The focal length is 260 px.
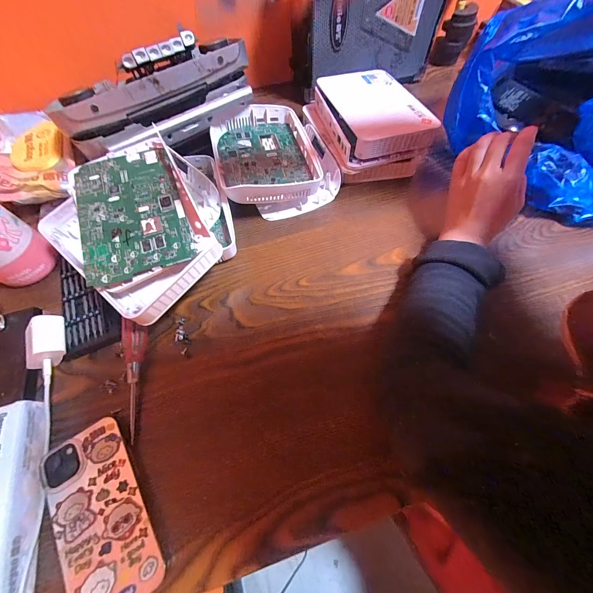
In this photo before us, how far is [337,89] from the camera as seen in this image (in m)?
0.39

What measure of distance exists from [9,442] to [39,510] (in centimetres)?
6.5

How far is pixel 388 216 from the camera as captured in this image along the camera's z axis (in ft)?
1.22

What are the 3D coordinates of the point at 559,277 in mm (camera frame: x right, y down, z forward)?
(320, -23, 316)

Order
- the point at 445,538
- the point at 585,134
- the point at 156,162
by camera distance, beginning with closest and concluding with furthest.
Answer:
the point at 445,538
the point at 156,162
the point at 585,134

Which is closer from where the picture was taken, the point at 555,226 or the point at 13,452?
the point at 13,452

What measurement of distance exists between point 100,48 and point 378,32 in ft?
1.56

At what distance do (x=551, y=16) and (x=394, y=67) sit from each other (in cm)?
20.5

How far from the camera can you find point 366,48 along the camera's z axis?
421mm

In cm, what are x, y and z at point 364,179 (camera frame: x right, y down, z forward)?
(10.3, -17.7, 39.2)

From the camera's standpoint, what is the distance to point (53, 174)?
1.171 feet

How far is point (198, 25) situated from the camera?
41.6 centimetres

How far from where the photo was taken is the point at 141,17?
0.41 metres

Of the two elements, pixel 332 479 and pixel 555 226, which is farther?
pixel 555 226

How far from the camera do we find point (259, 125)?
0.41m

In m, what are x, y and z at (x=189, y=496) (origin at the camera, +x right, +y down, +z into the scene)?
(-0.098, 0.182, 0.237)

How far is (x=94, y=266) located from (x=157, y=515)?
0.23 m

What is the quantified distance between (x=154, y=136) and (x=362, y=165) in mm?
267

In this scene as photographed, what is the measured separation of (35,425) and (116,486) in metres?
0.10

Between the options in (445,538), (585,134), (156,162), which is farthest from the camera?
(585,134)

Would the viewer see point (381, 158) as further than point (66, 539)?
Yes

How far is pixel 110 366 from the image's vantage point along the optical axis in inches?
11.34

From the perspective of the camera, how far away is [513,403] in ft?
0.78
